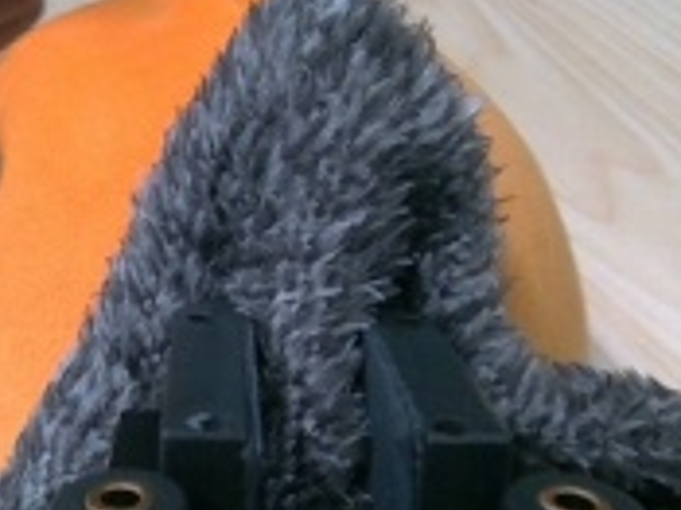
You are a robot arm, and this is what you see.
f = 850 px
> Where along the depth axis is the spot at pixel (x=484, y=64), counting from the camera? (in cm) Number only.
29.8
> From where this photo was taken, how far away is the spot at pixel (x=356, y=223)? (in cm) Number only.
9.7
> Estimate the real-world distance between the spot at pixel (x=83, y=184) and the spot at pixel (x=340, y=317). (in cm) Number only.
5.4
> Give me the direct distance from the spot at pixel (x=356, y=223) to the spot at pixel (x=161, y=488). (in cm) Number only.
4.1
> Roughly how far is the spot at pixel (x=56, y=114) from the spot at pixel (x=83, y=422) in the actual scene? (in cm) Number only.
6.2
